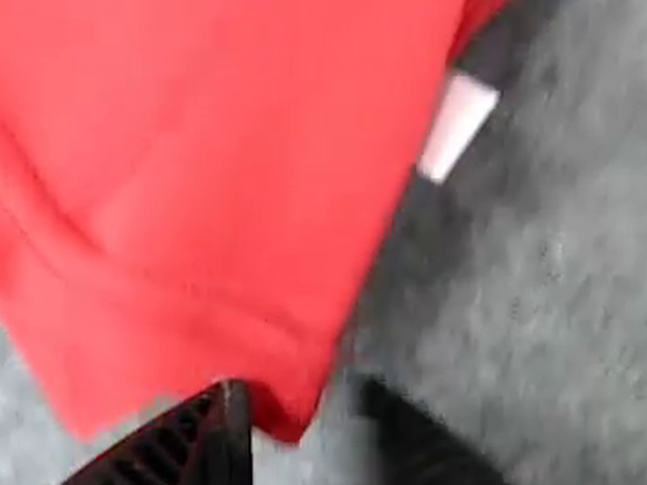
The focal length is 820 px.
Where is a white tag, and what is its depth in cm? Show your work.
Location: (467, 106)
Opposite edges: (420, 169), (478, 81)
Span in the image = √((478 - 420)² + (169 - 81)²) = 105 px
Actual span ≈ 1.5 cm
Depth = focal length · actual span / span in the image = 820 · 1.5 / 105 = 11.7 cm
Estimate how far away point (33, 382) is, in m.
0.147
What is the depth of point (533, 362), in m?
0.148
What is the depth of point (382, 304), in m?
0.148
